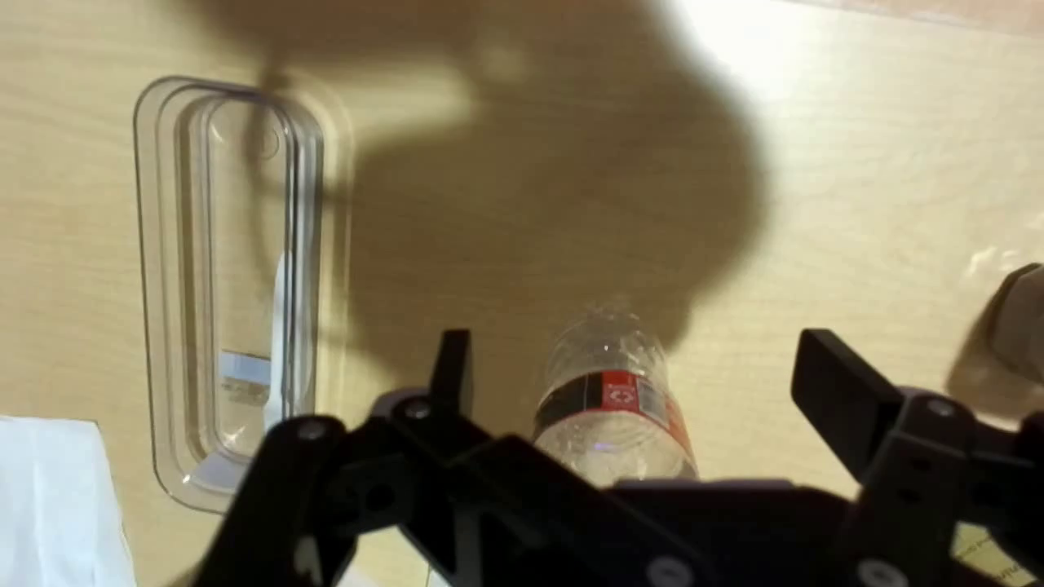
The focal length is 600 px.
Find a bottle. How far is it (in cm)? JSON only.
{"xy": [610, 425], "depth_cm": 21.0}
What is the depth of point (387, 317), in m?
0.374
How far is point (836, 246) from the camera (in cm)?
33.0
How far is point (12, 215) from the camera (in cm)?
38.3
